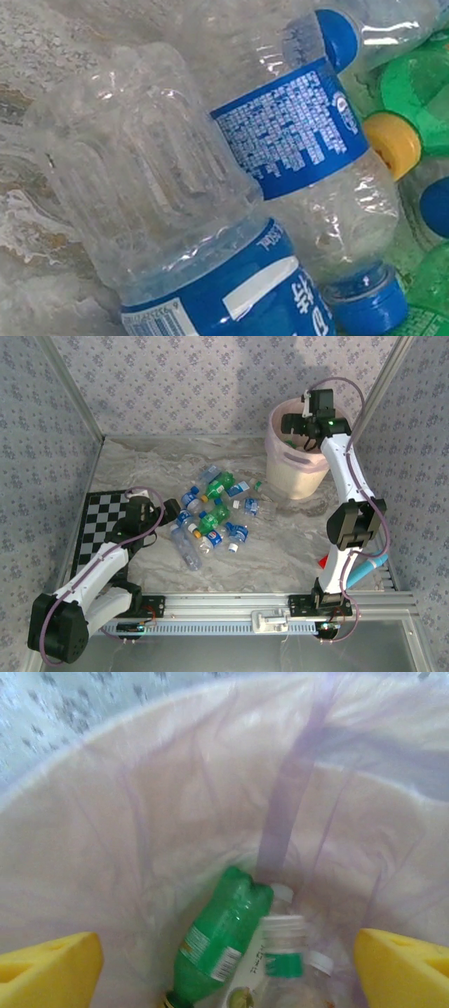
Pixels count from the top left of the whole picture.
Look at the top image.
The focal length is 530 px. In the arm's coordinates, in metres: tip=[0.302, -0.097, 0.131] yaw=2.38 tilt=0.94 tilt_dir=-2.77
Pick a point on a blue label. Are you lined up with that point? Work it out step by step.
Blue label: at (215, 313)
Spot straight below the gripper: (49, 322)
Error right in the picture ≈ 0.034 m
Error up in the picture ≈ 0.002 m
Picture right, in the arm's axes = (cos(yaw), sin(yaw)) = (cos(2.38), sin(2.38)) = (-0.724, 0.690)
Picture up, in the arm's axes = (-sin(yaw), cos(yaw)) = (-0.690, -0.724)
Move = error right × picture right + error up × picture up = 0.034 × (-0.724, 0.690) + 0.002 × (-0.690, -0.724) = (-0.026, 0.022) m
Target = tip + move = (0.302, -0.097) + (-0.026, 0.022) = (0.276, -0.075) m
Length of the move = √((-0.026)² + 0.022²) = 0.034 m
Lined up (within 0.02 m)? 0.034 ≥ 0.02, so no
